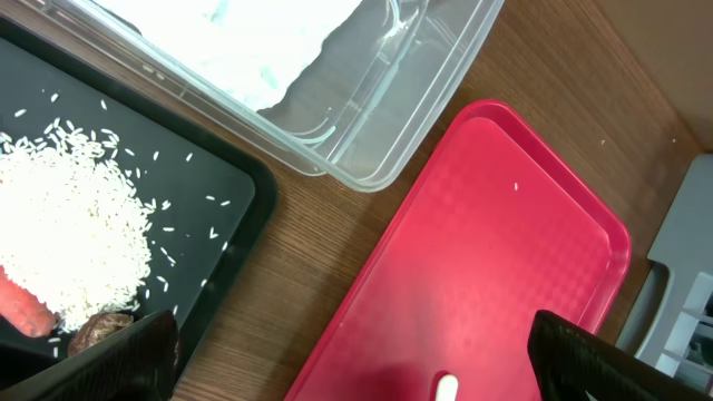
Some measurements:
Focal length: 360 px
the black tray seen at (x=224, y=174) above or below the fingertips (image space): Above
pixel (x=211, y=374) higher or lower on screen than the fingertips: Lower
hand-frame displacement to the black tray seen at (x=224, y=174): Left 95 mm, down 24 mm and forward 170 mm
